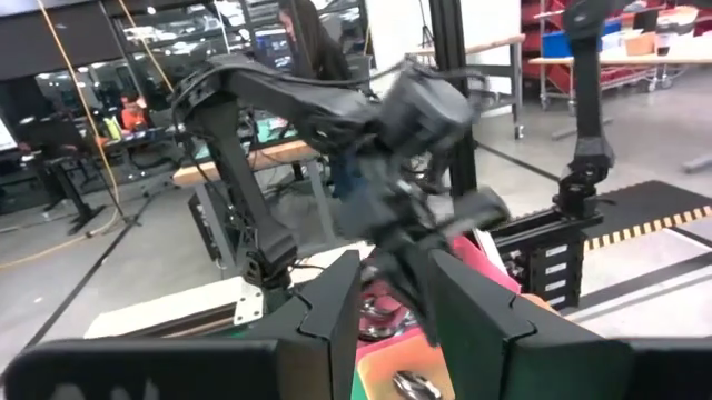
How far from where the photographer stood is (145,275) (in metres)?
2.542

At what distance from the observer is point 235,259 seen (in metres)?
2.057

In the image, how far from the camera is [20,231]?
3.853 m

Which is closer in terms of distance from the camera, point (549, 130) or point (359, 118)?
point (359, 118)

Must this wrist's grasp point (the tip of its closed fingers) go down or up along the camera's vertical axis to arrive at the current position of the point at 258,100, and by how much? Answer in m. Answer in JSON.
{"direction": "up", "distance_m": 0.146}

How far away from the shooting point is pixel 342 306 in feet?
0.228

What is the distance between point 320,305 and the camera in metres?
0.070

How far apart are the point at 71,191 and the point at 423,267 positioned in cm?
469.0

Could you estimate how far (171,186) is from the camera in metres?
4.196

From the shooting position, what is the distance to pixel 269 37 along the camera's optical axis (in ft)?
9.724

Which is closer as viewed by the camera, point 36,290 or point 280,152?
point 280,152

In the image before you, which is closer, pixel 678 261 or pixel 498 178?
pixel 678 261

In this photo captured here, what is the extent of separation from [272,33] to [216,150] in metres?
2.798

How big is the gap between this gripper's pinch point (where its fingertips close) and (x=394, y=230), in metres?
0.212

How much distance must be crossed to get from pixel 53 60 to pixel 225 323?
14.892 feet

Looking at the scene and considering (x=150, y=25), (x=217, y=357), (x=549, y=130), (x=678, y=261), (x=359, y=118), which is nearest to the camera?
(x=217, y=357)

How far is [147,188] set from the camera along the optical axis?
408.1cm

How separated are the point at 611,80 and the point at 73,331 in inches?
206.40

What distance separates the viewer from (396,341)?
1.461ft

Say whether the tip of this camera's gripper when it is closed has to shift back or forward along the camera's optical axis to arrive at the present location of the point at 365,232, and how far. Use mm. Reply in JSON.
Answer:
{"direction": "forward", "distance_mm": 225}

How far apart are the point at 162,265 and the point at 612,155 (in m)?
2.801

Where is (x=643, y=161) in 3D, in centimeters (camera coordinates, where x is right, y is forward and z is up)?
(204.4, 256.7, 30.2)

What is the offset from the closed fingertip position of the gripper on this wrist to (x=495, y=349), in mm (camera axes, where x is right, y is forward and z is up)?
(14, -47, -7)

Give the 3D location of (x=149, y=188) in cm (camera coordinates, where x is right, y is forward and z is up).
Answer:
(-241.0, 410.7, 17.4)

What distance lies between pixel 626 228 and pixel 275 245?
1995mm

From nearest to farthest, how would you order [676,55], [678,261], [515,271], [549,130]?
[515,271] → [678,261] → [676,55] → [549,130]

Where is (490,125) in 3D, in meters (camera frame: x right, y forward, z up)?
(1.487, 4.101, 0.897)
